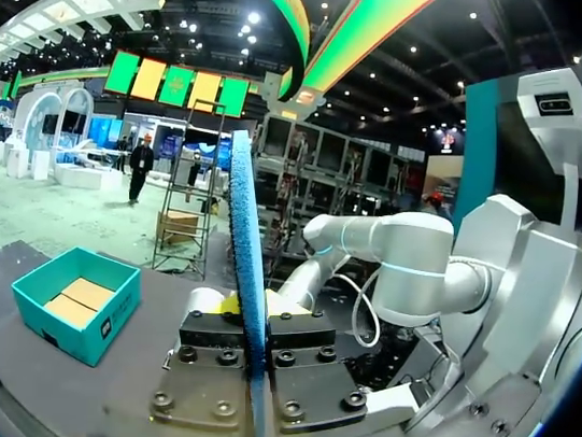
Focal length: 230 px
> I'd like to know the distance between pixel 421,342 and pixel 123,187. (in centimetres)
651.4
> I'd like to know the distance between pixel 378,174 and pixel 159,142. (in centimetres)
610.0
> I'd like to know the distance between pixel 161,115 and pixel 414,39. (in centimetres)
718.8
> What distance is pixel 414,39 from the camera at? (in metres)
3.195
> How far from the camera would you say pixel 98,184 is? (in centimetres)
374.4
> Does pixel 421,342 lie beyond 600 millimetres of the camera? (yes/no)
Yes.
